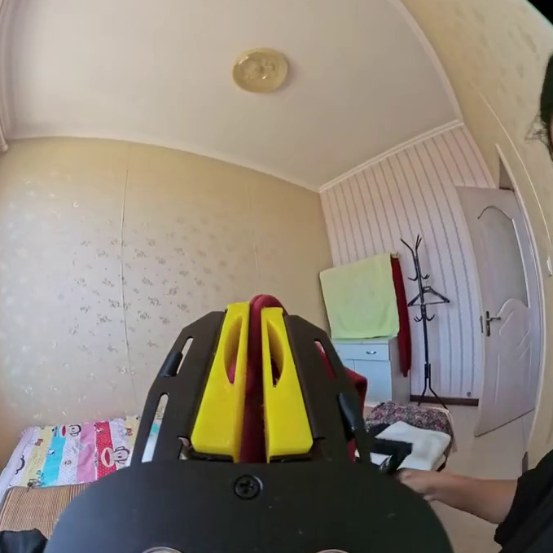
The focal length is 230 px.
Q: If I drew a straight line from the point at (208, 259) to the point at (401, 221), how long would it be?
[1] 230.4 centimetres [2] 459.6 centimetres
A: [1] 230.4 centimetres
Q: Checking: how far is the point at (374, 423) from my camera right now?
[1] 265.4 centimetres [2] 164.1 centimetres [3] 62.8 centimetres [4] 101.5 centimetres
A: [4] 101.5 centimetres
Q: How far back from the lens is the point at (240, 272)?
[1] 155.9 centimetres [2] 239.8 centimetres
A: [2] 239.8 centimetres
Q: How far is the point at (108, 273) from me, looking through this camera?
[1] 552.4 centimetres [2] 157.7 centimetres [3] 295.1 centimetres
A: [2] 157.7 centimetres
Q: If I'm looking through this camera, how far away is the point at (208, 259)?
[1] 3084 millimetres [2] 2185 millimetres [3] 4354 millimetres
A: [2] 2185 millimetres
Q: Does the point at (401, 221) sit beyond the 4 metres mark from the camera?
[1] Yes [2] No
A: [2] No
